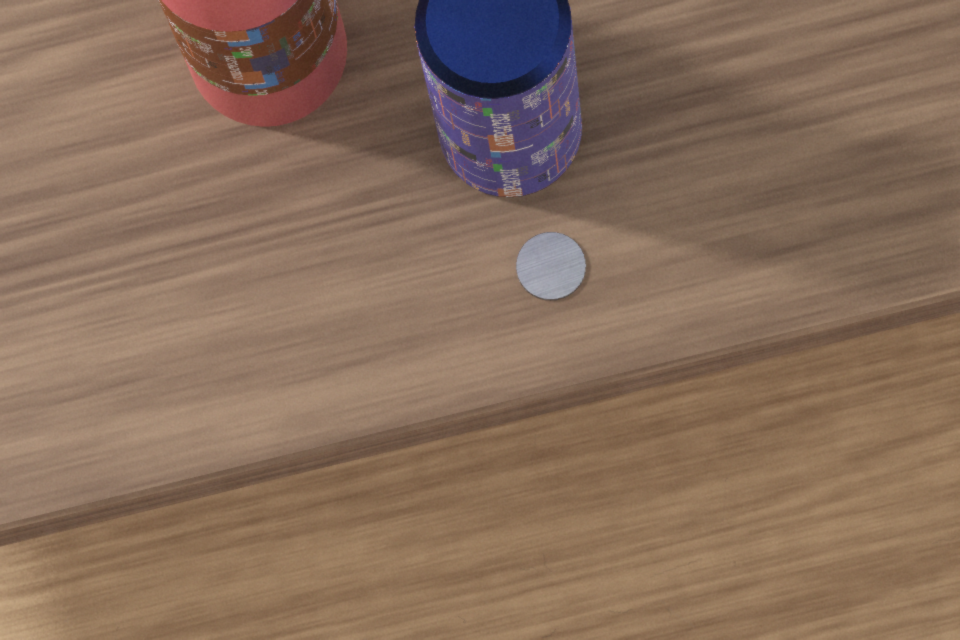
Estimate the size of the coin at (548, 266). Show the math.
Real size: about 2.5 cm
Edge pixels: (516, 266), (585, 266)
Size in the image = 585 - 516 = 69 px
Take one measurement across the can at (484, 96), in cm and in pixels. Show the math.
Real size: about 5.2 cm
Edge pixels: (431, 102), (577, 88)
Size in the image = sqrt((577 - 431)^2 + (102 - 88)^2) = 147 px
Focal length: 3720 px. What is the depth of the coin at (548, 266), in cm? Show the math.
Distance from the camera = focal length * real size / size in the image = 3720 * 2.5 / 69 = 134.8 cm
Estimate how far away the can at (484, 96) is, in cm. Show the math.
Distance from the camera = focal length * real size / size in the image = 3720 * 5.2 / 147 = 131.6 cm
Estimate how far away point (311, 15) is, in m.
1.304
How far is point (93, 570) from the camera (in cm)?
204.4
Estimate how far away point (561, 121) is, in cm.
131.3
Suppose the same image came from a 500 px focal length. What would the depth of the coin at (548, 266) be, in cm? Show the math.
Distance from the camera = focal length * real size / size in the image = 500 * 2.5 / 69 = 18.1 cm
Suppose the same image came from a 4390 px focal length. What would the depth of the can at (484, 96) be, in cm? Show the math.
Distance from the camera = focal length * real size / size in the image = 4390 * 5.2 / 147 = 155.3 cm
